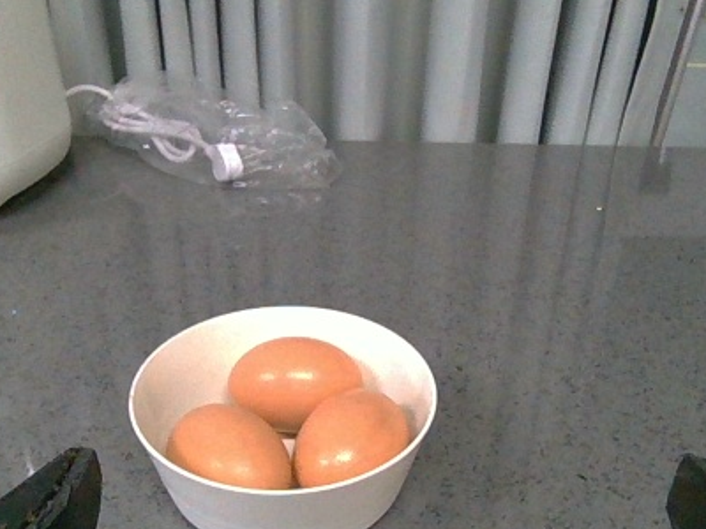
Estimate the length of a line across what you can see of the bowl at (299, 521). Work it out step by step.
Actual span ≈ 11.4 cm
Opposite edges: (164, 486), (421, 357)
Apparent span = √((421 - 164)² + (486 - 357)²) = 288 px
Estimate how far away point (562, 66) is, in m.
0.698
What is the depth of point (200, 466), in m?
0.248
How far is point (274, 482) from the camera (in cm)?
24.7
